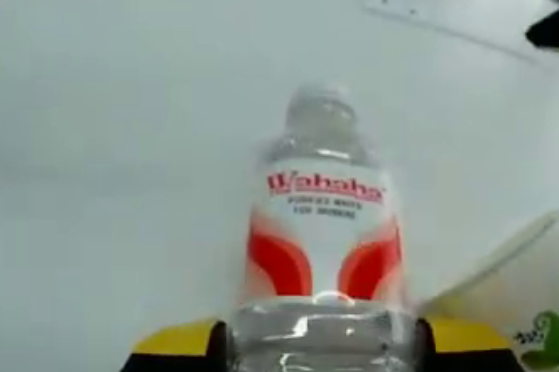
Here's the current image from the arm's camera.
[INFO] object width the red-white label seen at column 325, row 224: 43 millimetres
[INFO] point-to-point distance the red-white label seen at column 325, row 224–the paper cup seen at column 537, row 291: 73 millimetres
